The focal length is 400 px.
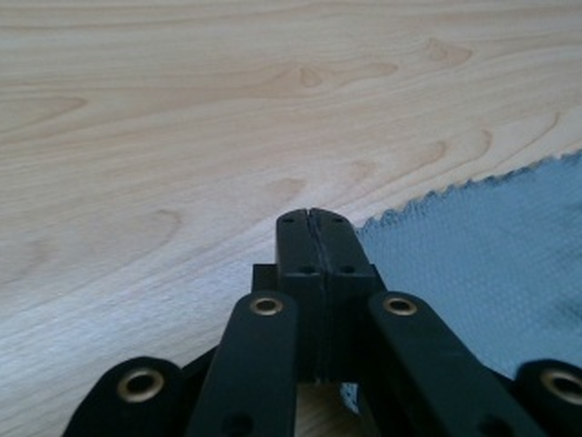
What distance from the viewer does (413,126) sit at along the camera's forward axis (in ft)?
0.65

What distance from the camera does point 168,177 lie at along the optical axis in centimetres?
14.4

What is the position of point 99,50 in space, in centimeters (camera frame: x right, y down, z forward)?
(-8.6, -7.5, 17.1)

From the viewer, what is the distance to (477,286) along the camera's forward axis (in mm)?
148

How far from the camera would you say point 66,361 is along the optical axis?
0.337 feet

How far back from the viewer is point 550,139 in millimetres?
225

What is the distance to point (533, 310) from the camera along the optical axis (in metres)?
0.15

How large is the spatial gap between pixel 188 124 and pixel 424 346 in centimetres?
13.0

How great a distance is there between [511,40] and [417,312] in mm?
284

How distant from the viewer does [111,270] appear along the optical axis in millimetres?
119

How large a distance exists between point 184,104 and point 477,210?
13.5 cm

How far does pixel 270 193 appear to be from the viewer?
15.3cm

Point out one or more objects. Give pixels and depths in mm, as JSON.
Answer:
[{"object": "cloth", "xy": [521, 264], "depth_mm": 166}]

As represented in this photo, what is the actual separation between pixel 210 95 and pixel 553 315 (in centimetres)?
16.1

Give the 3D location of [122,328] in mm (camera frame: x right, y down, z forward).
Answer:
(-49, 32, 111)

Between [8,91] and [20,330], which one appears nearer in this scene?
[20,330]

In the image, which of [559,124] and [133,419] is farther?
[559,124]

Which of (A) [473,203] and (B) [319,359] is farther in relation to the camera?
(A) [473,203]
